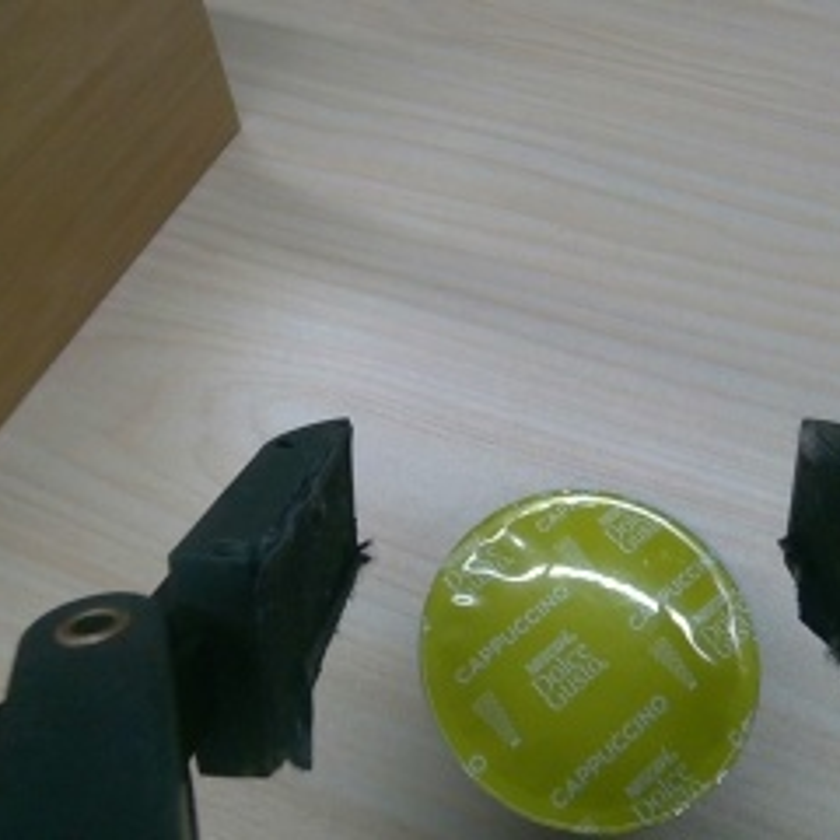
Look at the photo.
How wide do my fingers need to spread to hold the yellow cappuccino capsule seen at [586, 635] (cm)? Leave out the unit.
5.2

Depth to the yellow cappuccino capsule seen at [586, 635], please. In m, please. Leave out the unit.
0.117

